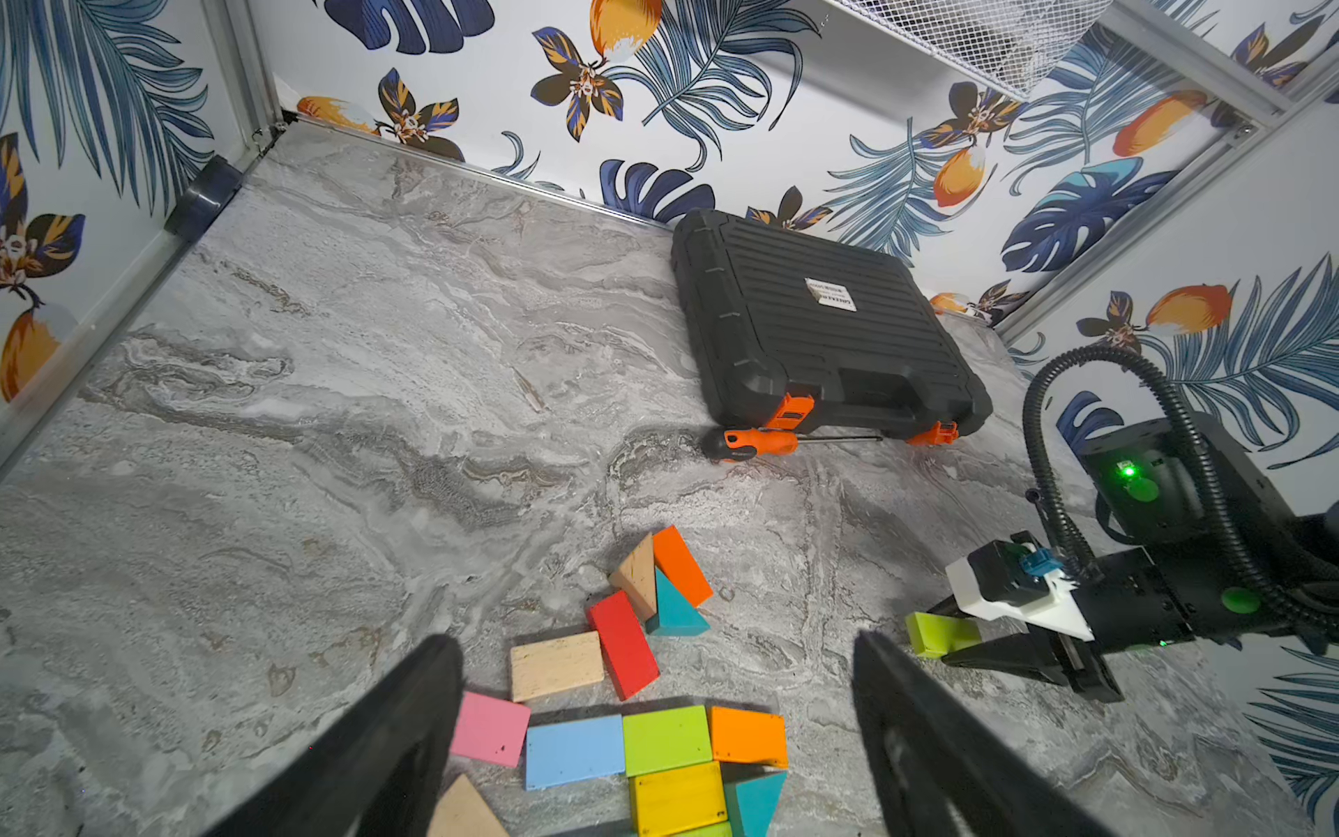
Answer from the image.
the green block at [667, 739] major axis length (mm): 58
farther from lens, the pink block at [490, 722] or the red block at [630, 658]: red block
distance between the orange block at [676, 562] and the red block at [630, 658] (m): 0.076
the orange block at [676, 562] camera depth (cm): 37.6
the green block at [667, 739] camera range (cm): 30.7
